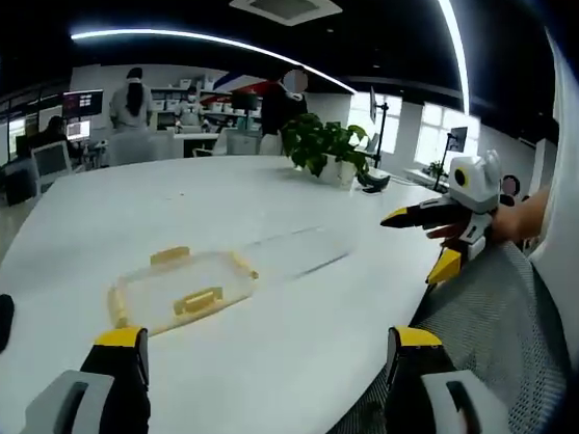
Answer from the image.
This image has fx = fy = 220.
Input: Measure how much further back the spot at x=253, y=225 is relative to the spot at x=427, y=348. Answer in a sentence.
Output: I'd say 37.1 centimetres.
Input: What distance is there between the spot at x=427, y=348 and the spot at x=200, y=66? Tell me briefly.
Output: Around 583.9 centimetres, point to point.
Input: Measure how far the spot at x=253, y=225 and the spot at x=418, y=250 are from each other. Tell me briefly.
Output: Roughly 38.2 centimetres.
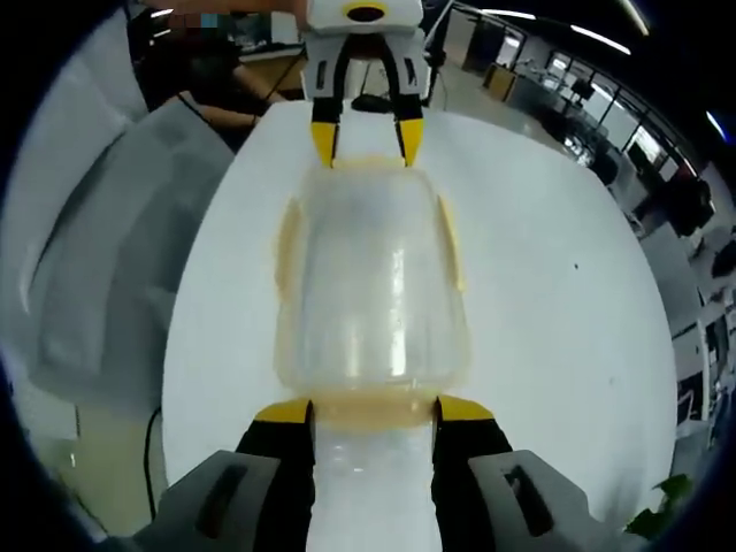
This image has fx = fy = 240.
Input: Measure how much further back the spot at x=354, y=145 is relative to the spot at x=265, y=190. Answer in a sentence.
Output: I'd say 7.1 centimetres.
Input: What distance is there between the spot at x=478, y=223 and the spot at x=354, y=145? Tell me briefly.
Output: Around 24.5 centimetres, point to point.
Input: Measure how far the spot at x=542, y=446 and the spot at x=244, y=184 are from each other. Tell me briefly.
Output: Roughly 52.7 centimetres.
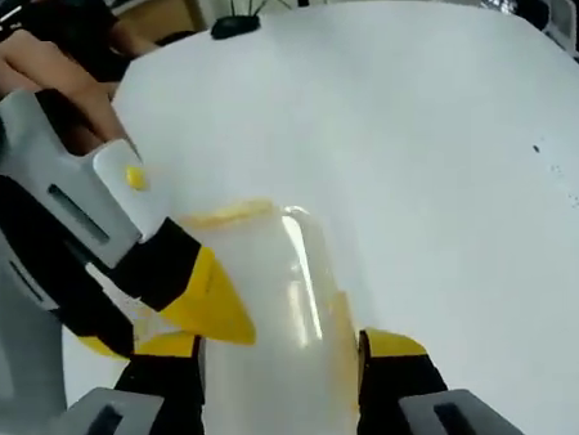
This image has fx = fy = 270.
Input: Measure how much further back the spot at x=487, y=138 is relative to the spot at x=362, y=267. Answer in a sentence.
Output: I'd say 4.2 centimetres.
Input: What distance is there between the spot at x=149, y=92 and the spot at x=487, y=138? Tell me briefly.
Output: Around 49.4 centimetres, point to point.
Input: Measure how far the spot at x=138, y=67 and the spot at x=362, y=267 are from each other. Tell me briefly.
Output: Roughly 56.4 centimetres.
